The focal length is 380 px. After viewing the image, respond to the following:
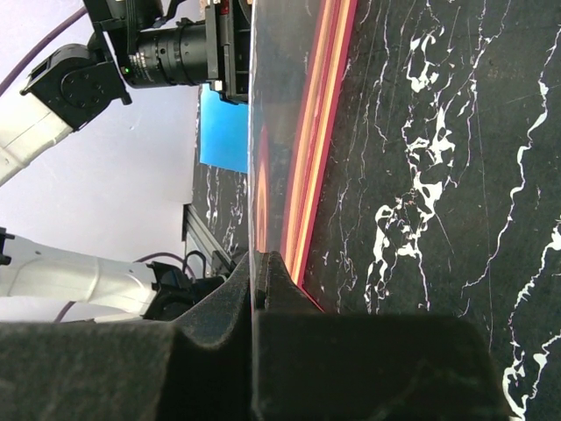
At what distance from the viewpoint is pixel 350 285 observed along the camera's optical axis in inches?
14.44

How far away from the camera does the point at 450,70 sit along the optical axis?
0.855ft

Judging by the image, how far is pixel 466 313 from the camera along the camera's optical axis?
10.10 inches

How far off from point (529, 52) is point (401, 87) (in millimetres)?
98

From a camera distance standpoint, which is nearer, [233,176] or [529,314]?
[529,314]

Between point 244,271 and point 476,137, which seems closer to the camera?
point 244,271

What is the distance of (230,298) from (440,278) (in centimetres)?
22.4

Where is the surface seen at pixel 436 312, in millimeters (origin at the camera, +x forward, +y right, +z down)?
(279, 116, 75)

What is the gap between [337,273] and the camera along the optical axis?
0.38 m

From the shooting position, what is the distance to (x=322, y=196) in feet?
1.32

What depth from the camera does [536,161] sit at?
0.701ft

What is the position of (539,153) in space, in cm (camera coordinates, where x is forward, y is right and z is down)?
(21.2, 14.6, -3.2)

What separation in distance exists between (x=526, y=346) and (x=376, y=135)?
189 millimetres

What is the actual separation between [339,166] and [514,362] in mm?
216

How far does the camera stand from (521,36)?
21.9 cm

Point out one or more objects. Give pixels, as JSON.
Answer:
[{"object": "thin pane", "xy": [277, 88]}]

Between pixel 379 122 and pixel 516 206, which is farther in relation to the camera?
pixel 379 122

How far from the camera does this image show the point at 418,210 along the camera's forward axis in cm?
29.0
